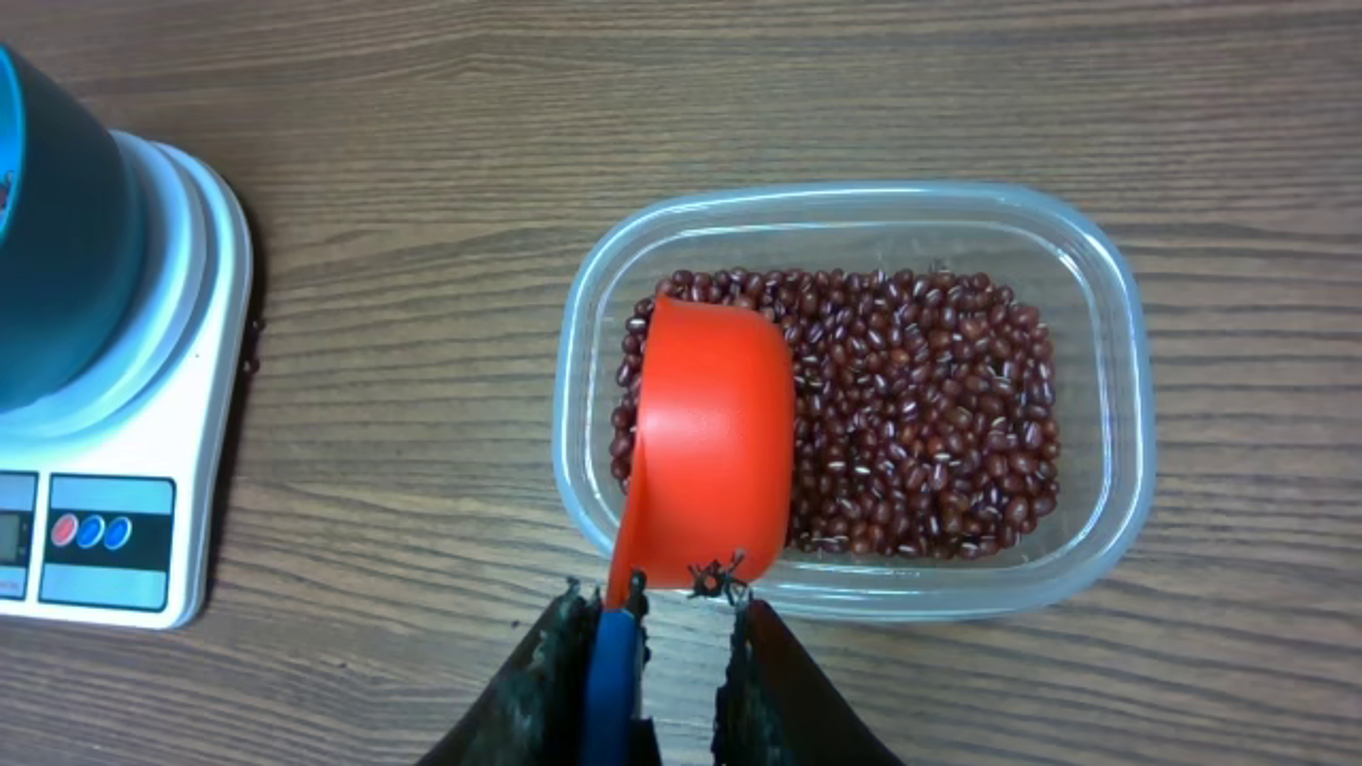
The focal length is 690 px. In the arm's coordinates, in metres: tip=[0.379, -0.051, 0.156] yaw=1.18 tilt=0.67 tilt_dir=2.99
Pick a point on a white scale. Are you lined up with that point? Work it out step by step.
White scale: pixel (111, 447)
Going straight down, the gripper lands at: (758, 572)
Offset right in the image: about -0.277 m
Offset up in the image: about 0.047 m
Image right, in the arm's axes = (cos(yaw), sin(yaw)) = (cos(1.18), sin(1.18)) = (0.381, 0.925)
Image up, in the arm's axes = (-sin(yaw), cos(yaw)) = (-0.925, 0.381)
Move = offset right * image right + offset up * image up = -0.277 * (0.381, 0.925) + 0.047 * (-0.925, 0.381) = (-0.149, -0.238) m
New position = tip + move = (0.379, -0.051) + (-0.149, -0.238) = (0.230, -0.289) m
Distance to move = sqrt((-0.149)^2 + (-0.238)^2) = 0.281 m
Lined up (within 0.02 m)? 0.281 >= 0.02, so no
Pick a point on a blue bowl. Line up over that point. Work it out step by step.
Blue bowl: pixel (73, 220)
Going straight down, the gripper lands at: (758, 572)
Offset right in the image: about -0.240 m
Offset up in the image: about 0.122 m
Image right, in the arm's axes = (cos(yaw), sin(yaw)) = (cos(1.18), sin(1.18)) = (0.381, 0.925)
Image up, in the arm's axes = (-sin(yaw), cos(yaw)) = (-0.925, 0.381)
Move = offset right * image right + offset up * image up = -0.240 * (0.381, 0.925) + 0.122 * (-0.925, 0.381) = (-0.204, -0.176) m
New position = tip + move = (0.379, -0.051) + (-0.204, -0.176) = (0.175, -0.227) m
Distance to move = sqrt((-0.204)^2 + (-0.176)^2) = 0.269 m
Already lined up (within 0.02 m)? 0.269 >= 0.02, so no
